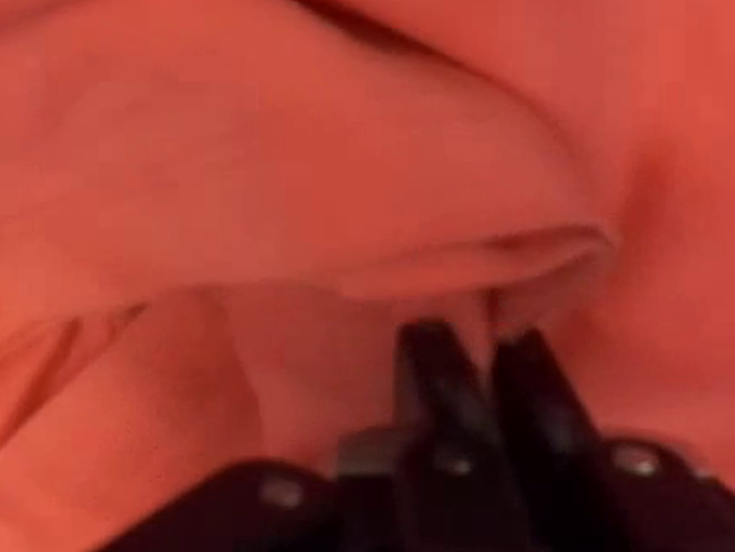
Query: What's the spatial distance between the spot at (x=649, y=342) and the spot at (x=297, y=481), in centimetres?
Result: 7.5 cm or so.
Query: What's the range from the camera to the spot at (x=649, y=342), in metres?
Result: Estimated at 0.180 m.
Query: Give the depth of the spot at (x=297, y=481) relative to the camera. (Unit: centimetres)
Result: Maybe 12.2 cm.
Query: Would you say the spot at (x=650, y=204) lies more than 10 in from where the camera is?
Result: nope
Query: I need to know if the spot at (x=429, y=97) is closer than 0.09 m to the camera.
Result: nope
